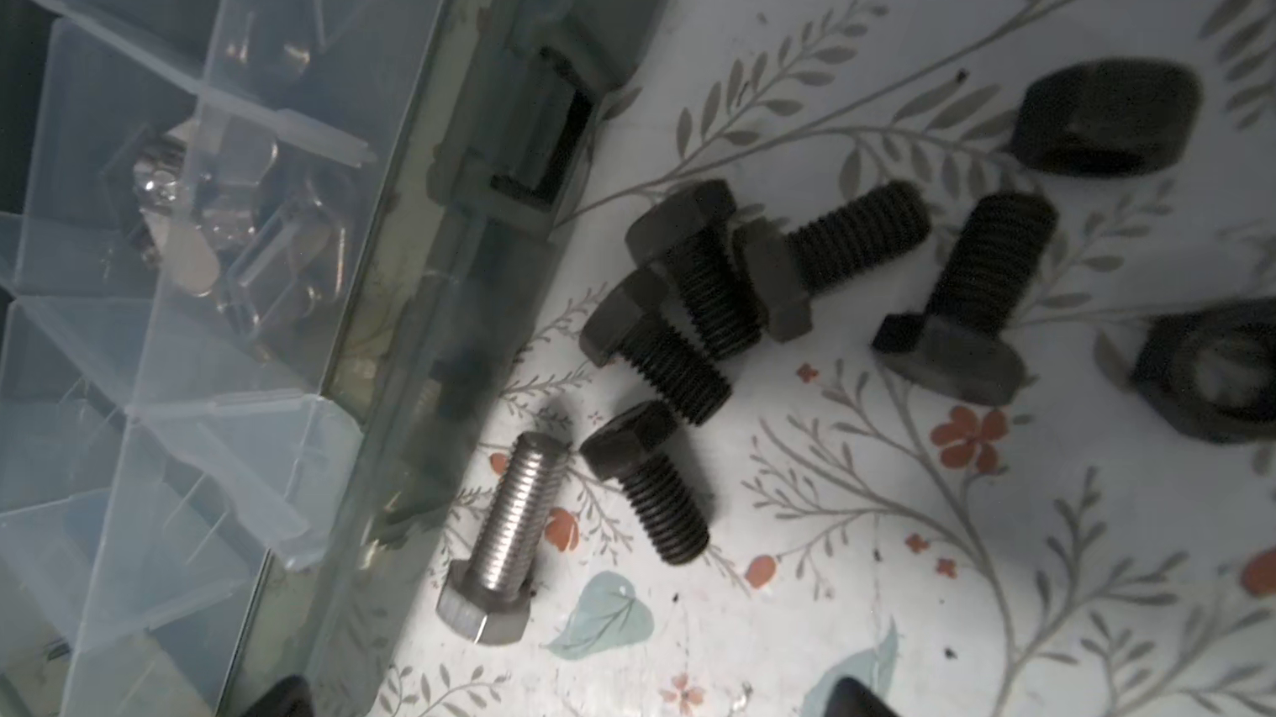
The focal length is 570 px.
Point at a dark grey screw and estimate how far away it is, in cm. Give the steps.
Position in the image: (624, 456)
Edge pixels: (614, 419), (708, 543)
Apparent span = sqrt((708 - 614)**2 + (543 - 419)**2) = 156 px
Real span ~ 3.5 cm
Distance from the camera = focal length * real span / apparent span = 570 * 3.5 / 156 = 12.8 cm
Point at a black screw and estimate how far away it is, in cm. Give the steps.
Position in the image: (675, 235)
Edge pixels: (670, 196), (733, 354)
Apparent span = sqrt((733 - 670)**2 + (354 - 196)**2) = 170 px
Real span ~ 3.4 cm
Distance from the camera = focal length * real span / apparent span = 570 * 3.4 / 170 = 11.4 cm
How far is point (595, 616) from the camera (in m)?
0.154
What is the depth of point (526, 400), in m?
0.160
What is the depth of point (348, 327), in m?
0.184
